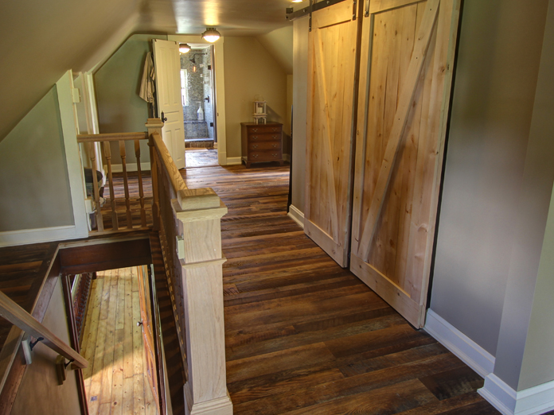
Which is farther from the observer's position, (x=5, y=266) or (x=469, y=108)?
(x=5, y=266)

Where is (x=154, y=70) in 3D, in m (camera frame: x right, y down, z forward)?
(-1.79, -2.01, 5.71)

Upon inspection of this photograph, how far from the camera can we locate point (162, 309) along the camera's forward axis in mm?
2658

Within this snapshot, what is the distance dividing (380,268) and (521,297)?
3.63 ft

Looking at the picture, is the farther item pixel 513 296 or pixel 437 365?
pixel 437 365

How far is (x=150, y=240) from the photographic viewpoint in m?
3.59

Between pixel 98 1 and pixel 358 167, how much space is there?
6.57 ft

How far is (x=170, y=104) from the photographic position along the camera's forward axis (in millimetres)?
5983

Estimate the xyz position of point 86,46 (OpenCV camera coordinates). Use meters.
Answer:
(-1.52, -1.29, 3.09)

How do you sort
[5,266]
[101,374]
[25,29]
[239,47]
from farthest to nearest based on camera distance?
[239,47], [101,374], [5,266], [25,29]

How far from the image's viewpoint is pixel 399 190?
2487 mm

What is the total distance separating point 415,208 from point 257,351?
119 centimetres

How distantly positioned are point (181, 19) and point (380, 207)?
11.4ft

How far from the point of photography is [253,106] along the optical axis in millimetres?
6779

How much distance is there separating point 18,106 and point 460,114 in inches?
112

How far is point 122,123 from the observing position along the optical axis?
242 inches

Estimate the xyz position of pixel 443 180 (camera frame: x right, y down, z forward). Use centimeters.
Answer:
(88, -15, 218)

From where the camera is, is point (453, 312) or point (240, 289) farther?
point (240, 289)

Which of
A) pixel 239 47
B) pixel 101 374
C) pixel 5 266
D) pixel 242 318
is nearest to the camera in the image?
pixel 242 318

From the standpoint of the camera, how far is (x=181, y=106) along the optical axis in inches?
245

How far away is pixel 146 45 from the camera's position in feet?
19.5

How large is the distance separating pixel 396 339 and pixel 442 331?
9.8 inches

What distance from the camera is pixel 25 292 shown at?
9.39ft
